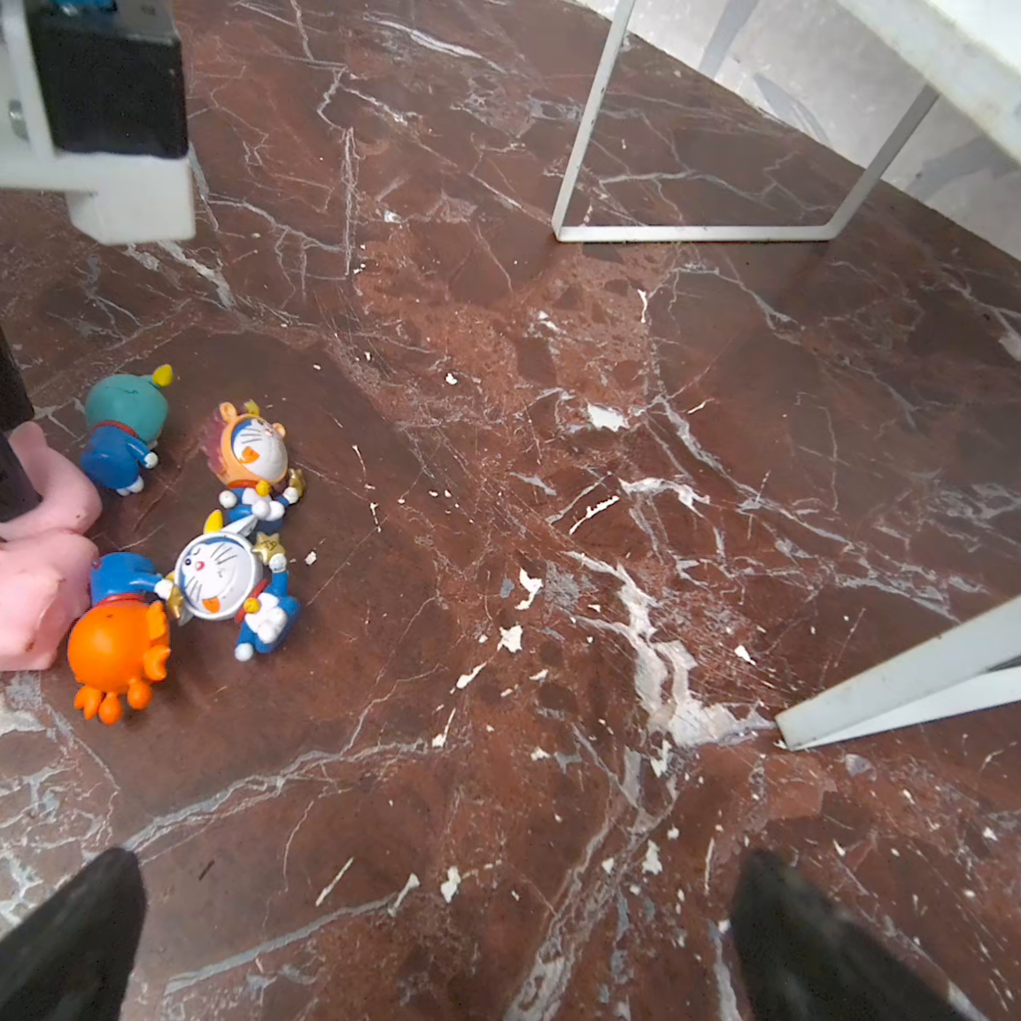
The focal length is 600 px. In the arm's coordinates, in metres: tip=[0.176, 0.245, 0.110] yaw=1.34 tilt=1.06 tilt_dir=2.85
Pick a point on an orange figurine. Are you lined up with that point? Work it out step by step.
Orange figurine: pixel (118, 643)
Going straight down, the gripper lands at: (386, 916)
Gap right in the image ≈ -0.086 m
Gap up in the image ≈ 0.066 m
Image right, in the arm's axes = (cos(yaw), sin(yaw)) = (cos(1.34), sin(1.34)) = (0.229, 0.973)
Image up, in the arm's axes = (-sin(yaw), cos(yaw)) = (-0.973, 0.229)
Move = gap right × image right + gap up × image up = -0.086 × (0.229, 0.973) + 0.066 × (-0.973, 0.229) = (-0.084, -0.069) m
Goal = tip + move = (0.176, 0.245) + (-0.084, -0.069) = (0.092, 0.176) m
Length of the move = √((-0.084)² + (-0.069)²) = 0.109 m
Lined up (within 0.02 m)? 0.109 ≥ 0.02, so no
